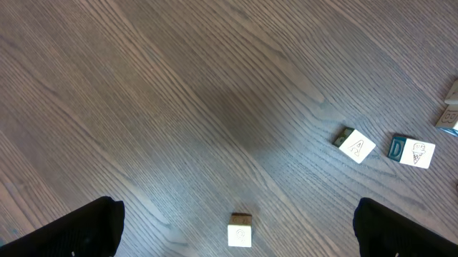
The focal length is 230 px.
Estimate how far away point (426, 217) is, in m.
0.292
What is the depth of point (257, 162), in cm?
31.8
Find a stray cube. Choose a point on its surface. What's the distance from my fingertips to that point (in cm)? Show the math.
Where the fingertips would meet: pixel (227, 211), depth ~ 9.5 cm
Stray cube: pixel (239, 227), depth ~ 30.1 cm
Ahead = object depth - fingertip depth = 30.1 - 9.5 = 20.6 cm
Right of the fingertips ~ 1.3 cm
Down from the fingertips ~ 9.4 cm
Total distance = sqrt(ahead**2 + right**2 + down**2) = sqrt(20.6**2 + 1.3**2 + 9.4**2) = 22.7 cm
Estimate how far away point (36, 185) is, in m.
0.378
